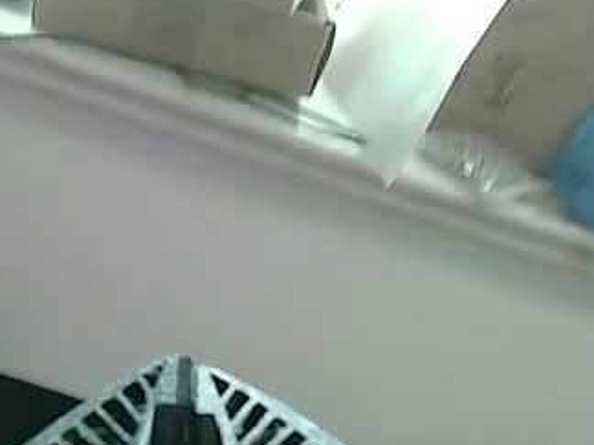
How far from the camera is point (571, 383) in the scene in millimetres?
621

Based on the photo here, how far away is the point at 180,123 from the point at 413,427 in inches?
11.50

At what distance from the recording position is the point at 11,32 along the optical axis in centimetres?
53.1

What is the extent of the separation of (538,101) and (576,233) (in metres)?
0.105

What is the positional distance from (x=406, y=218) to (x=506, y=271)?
0.080m

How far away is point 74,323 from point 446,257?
0.906 ft

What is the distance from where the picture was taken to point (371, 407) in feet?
2.085

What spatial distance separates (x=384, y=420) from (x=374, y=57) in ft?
0.909

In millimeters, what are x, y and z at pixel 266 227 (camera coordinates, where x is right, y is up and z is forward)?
(-21, -4, 577)

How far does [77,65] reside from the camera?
1.756 ft

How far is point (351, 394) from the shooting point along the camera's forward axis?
2.071ft

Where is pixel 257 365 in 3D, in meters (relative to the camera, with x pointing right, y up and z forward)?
(-0.030, -0.108, 0.623)

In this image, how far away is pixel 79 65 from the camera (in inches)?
21.08

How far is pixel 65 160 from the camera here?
56.1 cm

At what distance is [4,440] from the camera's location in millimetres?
580

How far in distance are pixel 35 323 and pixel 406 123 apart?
0.309m

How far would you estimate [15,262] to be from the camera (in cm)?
59.5

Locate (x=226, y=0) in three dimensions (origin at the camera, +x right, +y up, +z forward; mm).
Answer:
(-48, 150, 566)
